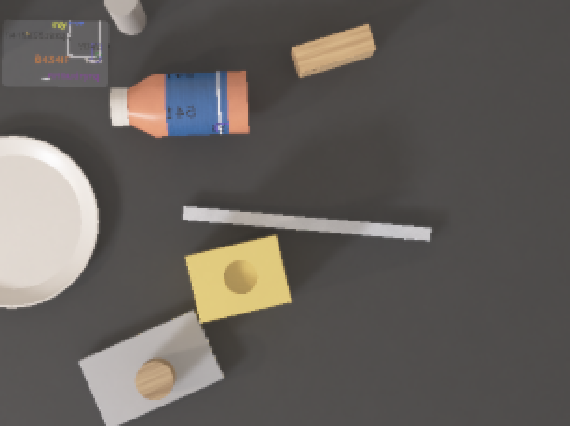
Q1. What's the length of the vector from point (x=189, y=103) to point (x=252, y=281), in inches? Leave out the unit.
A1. 5.8

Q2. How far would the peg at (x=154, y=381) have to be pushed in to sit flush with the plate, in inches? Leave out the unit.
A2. 1.2

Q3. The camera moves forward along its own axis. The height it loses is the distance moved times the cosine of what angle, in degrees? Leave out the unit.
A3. 2

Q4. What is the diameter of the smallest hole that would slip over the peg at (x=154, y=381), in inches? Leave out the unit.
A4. 1.2

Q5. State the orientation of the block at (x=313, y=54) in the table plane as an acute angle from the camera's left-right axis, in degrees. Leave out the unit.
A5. 17

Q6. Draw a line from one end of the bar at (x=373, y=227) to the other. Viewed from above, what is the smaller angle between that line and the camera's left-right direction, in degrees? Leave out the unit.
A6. 5

